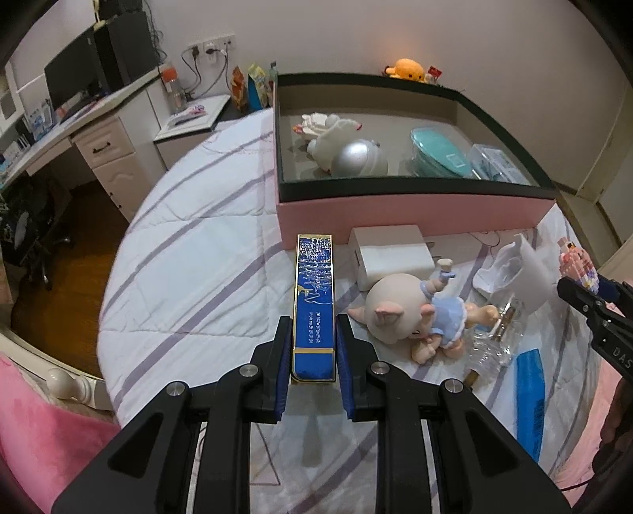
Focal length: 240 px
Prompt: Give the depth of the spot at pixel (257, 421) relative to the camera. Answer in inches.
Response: 2.6 inches

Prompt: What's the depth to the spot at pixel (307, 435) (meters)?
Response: 0.106 meters

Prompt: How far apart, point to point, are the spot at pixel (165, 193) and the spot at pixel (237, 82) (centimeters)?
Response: 96.6 centimeters

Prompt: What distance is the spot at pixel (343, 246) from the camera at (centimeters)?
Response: 17.1 centimeters

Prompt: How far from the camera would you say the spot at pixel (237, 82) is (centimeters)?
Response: 83.0 centimeters

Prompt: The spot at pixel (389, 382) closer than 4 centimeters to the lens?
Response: Nope

